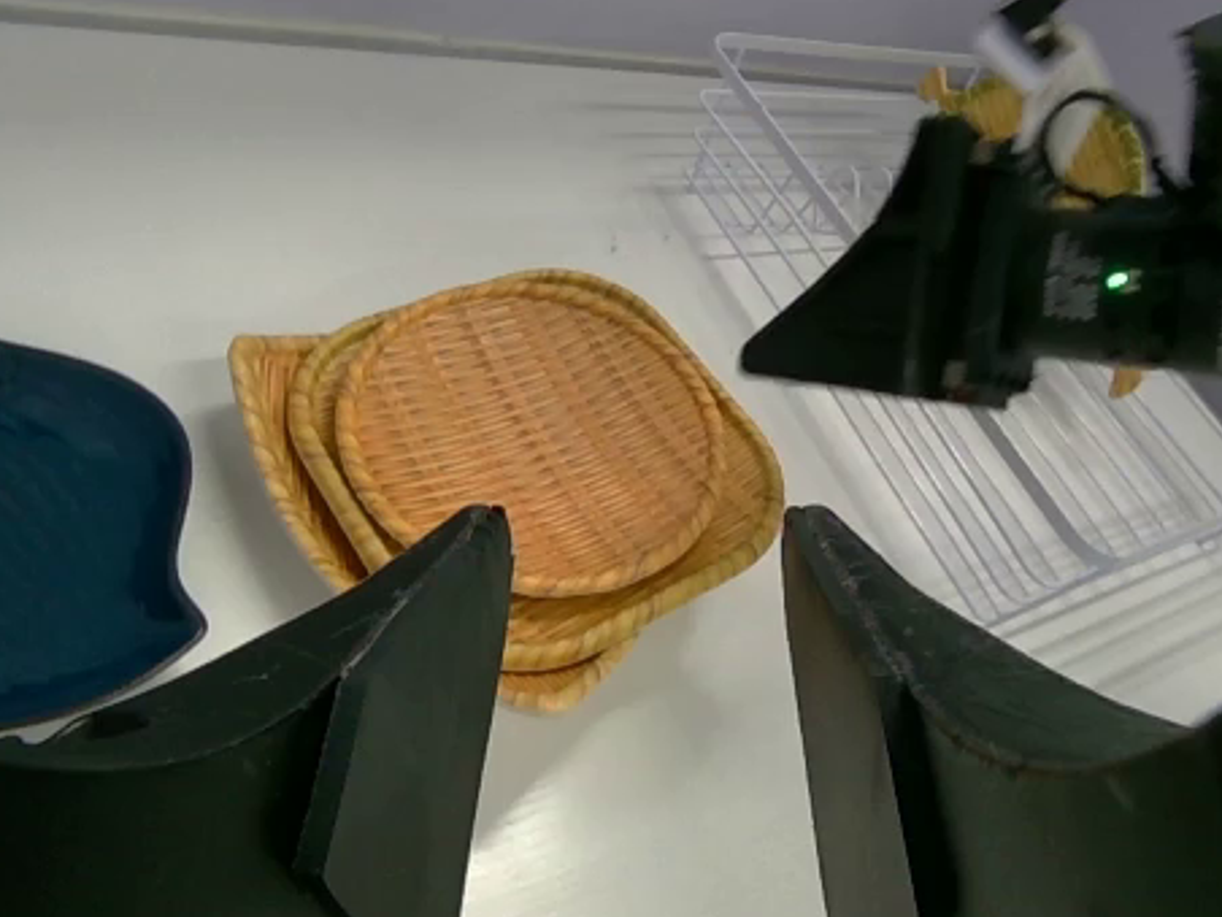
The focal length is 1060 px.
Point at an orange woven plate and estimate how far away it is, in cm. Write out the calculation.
Pixel: (517, 393)
Edges: (355, 357), (715, 506)
Size in the image = sqrt((715 - 355)^2 + (506 - 357)^2) = 390 px
Real size ≈ 17.2 cm
Depth = focal length * real size / size in the image = 1060 * 17.2 / 390 = 46.7 cm
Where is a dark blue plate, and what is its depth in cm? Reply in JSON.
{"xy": [1, 493], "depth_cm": 39.9}
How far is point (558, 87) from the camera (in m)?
0.77
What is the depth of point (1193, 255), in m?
0.34
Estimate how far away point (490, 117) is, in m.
0.71
